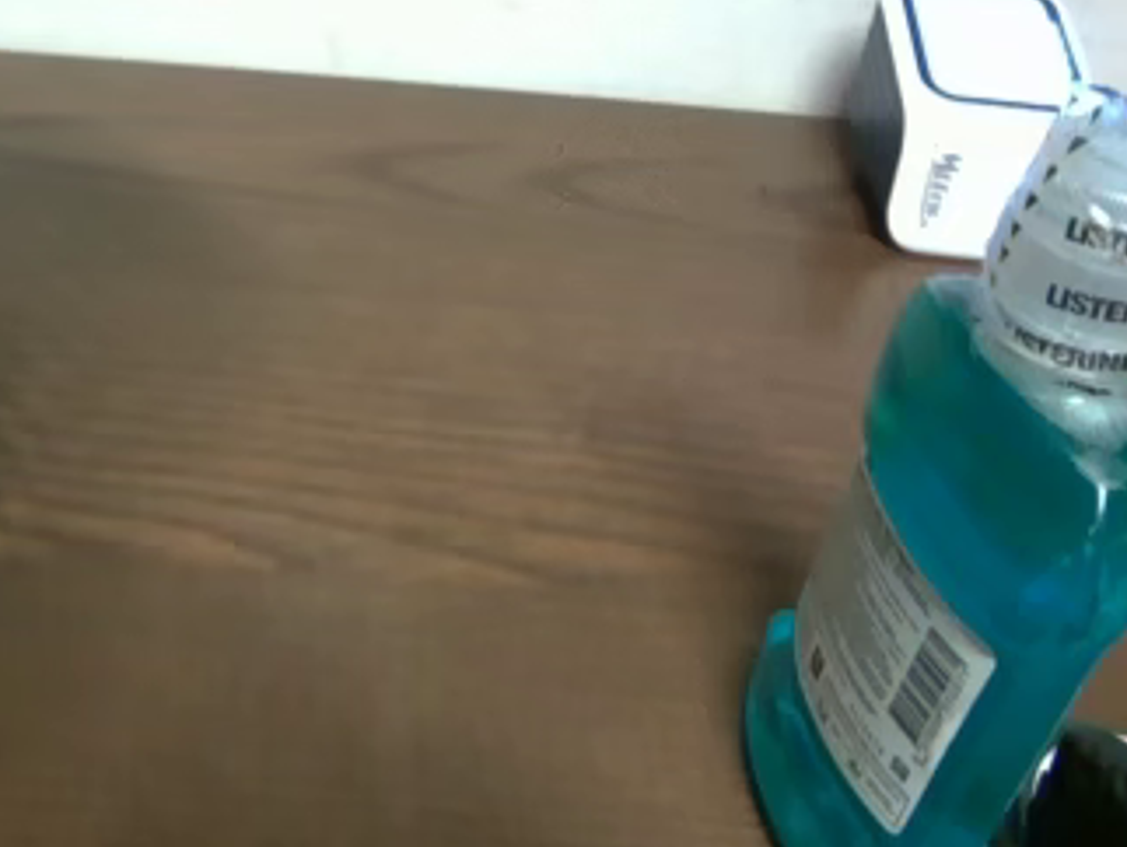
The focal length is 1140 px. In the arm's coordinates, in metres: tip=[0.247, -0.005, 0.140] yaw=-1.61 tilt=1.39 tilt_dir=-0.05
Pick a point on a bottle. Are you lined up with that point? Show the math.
Bottle: pixel (1020, 603)
Going straight down, the gripper lands: below the image
Gap right in the image ≈ 0.096 m
Gap up in the image ≈ 0.073 m
Image right, in the arm's axes = (cos(yaw), sin(yaw)) = (cos(-1.61), sin(-1.61)) = (-0.039, -0.999)
Image up, in the arm's axes = (-sin(yaw), cos(yaw)) = (0.999, -0.039)
Move = gap right * image right + gap up * image up = 0.096 * (-0.039, -0.999) + 0.073 * (0.999, -0.039) = (0.069, -0.099) m
Target = tip + move = (0.247, -0.005) + (0.069, -0.099) = (0.316, -0.104) m
Length of the move = sqrt(0.069^2 + (-0.099)^2) = 0.121 m
Lined up (within 0.02 m)? 0.121 >= 0.02, so no
